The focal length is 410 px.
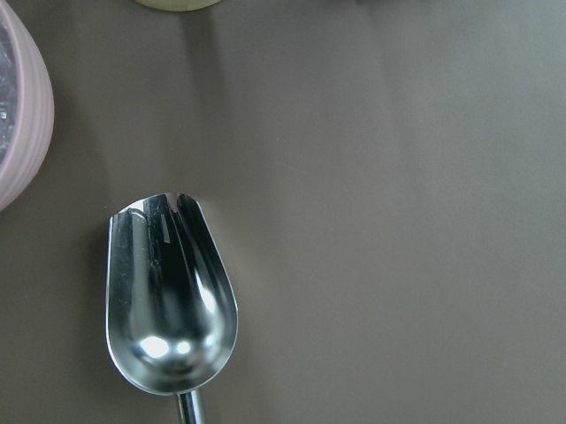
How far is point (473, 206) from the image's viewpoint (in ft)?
1.093

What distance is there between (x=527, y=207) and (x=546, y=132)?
0.063 meters

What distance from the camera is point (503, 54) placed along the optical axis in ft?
1.081

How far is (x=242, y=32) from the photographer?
0.330 m

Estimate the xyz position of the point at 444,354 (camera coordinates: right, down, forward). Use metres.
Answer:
(0.132, 0.119, 0.337)

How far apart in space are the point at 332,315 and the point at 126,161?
0.210 m

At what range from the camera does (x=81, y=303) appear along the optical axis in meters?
0.336

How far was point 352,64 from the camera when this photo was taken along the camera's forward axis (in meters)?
0.330

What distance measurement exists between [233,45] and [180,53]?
0.140 ft

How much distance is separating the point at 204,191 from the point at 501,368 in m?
0.285

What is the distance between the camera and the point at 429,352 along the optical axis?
13.25 inches

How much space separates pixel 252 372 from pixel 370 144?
21.1cm

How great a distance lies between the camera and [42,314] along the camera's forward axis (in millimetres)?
336

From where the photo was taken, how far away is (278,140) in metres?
0.332

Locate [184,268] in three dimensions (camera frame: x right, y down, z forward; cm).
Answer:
(-7.7, 4.5, 31.8)

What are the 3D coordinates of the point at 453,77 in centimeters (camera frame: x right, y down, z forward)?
(13.7, -10.8, 33.0)

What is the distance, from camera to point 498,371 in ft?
1.106

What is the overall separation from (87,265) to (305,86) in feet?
0.757
